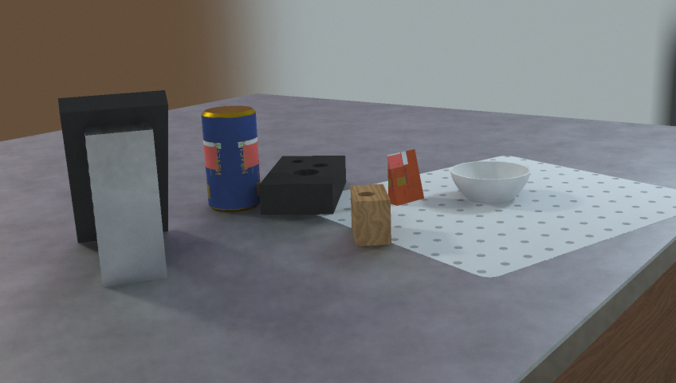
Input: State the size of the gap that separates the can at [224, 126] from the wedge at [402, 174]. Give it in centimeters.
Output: ~16.0 cm
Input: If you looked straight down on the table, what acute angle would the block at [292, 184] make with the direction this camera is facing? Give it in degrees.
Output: ~7 deg
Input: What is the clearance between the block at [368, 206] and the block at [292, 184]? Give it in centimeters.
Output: ~5.6 cm
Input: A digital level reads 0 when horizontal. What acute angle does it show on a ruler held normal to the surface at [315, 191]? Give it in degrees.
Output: ~0 deg
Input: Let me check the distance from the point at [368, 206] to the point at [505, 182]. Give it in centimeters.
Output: ~20.7 cm
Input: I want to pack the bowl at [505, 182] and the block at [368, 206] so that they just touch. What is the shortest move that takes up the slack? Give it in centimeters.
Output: ~12.3 cm
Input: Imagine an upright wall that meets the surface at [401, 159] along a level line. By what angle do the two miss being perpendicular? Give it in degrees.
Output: ~75 deg
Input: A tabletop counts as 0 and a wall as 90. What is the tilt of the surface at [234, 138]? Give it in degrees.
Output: ~90 deg
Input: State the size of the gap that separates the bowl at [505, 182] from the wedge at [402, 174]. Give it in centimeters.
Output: ~3.8 cm
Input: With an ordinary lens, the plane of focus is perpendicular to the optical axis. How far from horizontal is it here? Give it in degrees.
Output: ~75 deg
